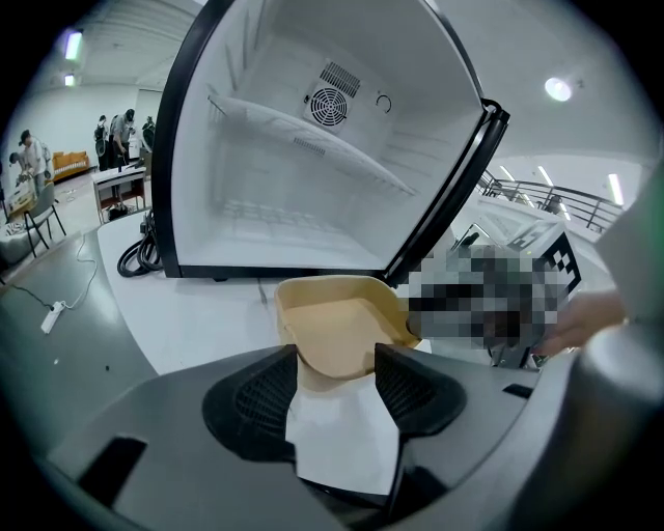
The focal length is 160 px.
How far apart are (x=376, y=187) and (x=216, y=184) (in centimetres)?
35.7

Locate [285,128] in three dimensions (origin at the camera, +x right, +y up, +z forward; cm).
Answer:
(-7.4, 21.1, 18.4)

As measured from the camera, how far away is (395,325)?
166mm

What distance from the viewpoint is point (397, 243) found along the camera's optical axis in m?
0.33

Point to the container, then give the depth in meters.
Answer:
(337,327), 0.149 meters

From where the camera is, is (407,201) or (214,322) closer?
(214,322)

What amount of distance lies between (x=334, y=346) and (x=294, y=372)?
5.4 centimetres

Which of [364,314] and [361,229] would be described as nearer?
[364,314]

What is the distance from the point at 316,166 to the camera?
0.33 m

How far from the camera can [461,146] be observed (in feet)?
0.66

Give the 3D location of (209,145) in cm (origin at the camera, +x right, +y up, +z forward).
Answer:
(-15.5, 15.1, 13.2)

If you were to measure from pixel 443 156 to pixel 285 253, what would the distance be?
34.9 cm

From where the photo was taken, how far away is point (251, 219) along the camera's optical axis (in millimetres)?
258

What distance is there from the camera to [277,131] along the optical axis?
9.42 inches

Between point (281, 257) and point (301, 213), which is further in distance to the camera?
point (301, 213)

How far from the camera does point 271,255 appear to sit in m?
0.21

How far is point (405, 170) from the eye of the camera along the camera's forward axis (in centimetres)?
30.1

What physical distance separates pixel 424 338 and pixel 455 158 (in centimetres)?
32.1
